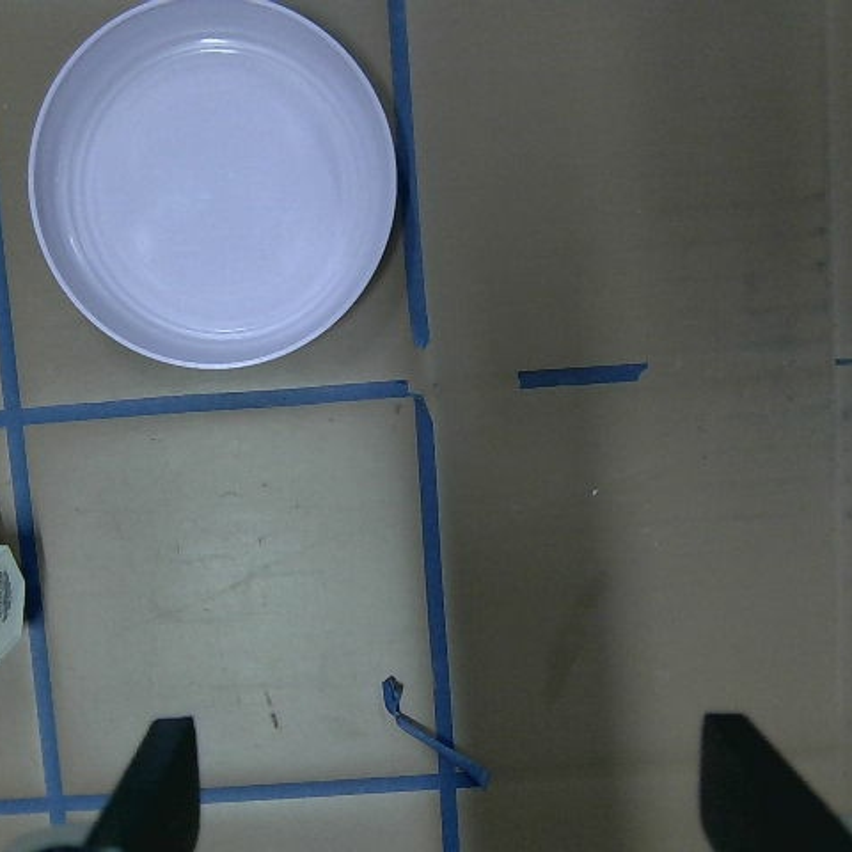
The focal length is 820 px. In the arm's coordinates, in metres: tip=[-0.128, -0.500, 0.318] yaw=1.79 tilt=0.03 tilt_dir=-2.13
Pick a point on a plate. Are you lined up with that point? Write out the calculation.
Plate: at (213, 164)
Spot straight below the gripper: (422, 479)
Error right in the picture ≈ -0.116 m
Error up in the picture ≈ 0.180 m
Picture right, in the arm's axes = (cos(yaw), sin(yaw)) = (cos(1.79), sin(1.79)) = (-0.217, 0.976)
Picture up, in the arm's axes = (-sin(yaw), cos(yaw)) = (-0.976, -0.217)
Move = error right * picture right + error up * picture up = -0.116 * (-0.217, 0.976) + 0.180 * (-0.976, -0.217) = (-0.151, -0.152) m
Target = tip + move = (-0.128, -0.500) + (-0.151, -0.152) = (-0.279, -0.652) m
Length of the move = sqrt((-0.151)^2 + (-0.152)^2) = 0.214 m
Lined up (within 0.02 m)? 0.214 >= 0.02, so no
